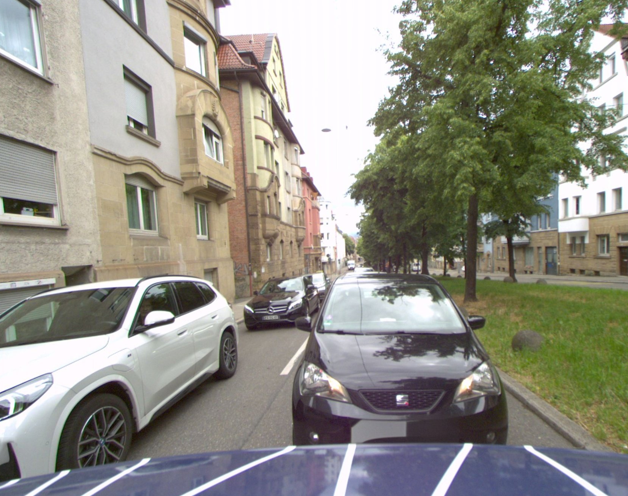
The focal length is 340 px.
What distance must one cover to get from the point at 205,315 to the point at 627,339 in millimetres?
6693

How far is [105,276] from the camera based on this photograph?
31.0ft

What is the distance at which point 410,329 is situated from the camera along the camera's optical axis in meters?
3.95

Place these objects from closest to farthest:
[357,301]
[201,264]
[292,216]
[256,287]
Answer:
1. [357,301]
2. [201,264]
3. [256,287]
4. [292,216]

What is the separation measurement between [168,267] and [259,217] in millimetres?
11233

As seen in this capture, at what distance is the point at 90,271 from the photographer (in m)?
9.16

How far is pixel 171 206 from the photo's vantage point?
42.9ft

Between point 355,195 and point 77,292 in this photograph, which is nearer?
point 77,292

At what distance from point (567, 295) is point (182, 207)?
563 inches

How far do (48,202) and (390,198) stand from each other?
12.3 metres

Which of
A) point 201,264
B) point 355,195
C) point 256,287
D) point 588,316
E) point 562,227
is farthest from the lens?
point 562,227

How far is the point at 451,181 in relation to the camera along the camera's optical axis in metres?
7.53

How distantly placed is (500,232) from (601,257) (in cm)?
1368

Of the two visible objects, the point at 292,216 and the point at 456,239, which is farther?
the point at 292,216

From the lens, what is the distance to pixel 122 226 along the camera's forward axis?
10.4 meters

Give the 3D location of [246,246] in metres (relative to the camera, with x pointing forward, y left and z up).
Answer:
(23.22, 4.27, 0.07)

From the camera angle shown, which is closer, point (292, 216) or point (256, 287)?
point (256, 287)

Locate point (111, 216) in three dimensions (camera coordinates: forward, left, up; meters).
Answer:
(10.04, 5.36, 0.81)

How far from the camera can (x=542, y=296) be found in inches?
445

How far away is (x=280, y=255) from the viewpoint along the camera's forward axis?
28.5 meters

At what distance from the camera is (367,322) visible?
14.1 ft

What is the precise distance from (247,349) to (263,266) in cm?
1552

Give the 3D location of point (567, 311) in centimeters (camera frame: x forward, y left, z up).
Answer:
(802, -649, -161)
